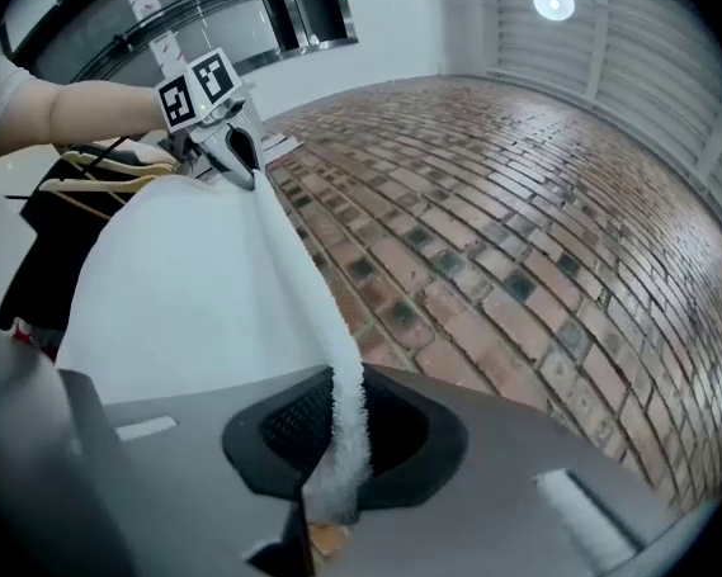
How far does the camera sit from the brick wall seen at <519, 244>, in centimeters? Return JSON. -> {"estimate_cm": 28.3}
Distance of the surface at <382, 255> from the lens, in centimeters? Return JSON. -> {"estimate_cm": 32.2}
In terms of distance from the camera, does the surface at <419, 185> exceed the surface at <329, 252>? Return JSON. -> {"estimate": true}
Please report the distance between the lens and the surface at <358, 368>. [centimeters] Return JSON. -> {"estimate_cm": 10.0}
